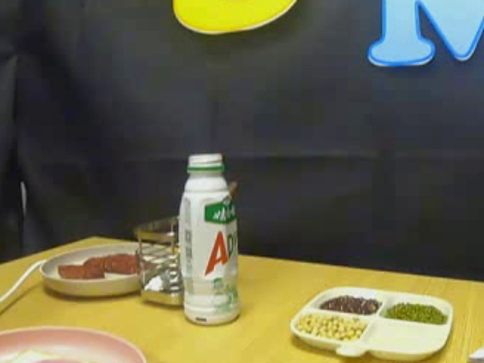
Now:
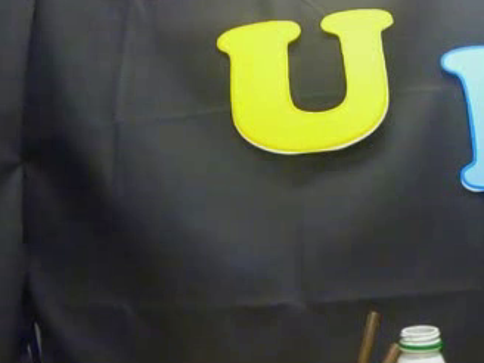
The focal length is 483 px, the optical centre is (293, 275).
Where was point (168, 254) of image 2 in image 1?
[117, 122]
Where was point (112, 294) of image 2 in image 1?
[75, 157]
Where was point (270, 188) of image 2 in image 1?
[198, 63]
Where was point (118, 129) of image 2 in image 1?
[89, 20]
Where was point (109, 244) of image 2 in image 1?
[75, 115]
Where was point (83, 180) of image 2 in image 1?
[59, 64]
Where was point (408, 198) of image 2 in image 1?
[317, 72]
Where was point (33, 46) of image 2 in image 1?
out of view
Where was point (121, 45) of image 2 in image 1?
out of view
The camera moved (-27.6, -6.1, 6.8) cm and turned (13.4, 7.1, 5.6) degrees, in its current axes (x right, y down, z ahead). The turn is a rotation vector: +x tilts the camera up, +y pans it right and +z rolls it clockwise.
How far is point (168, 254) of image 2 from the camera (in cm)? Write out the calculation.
Same point in image 1: (117, 122)
Lens distortion: too large to triangulate
Depth by eye: about 82.9 cm
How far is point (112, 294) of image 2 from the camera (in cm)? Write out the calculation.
Same point in image 1: (75, 157)
Lens distortion: too large to triangulate
Depth by eye: about 86.6 cm
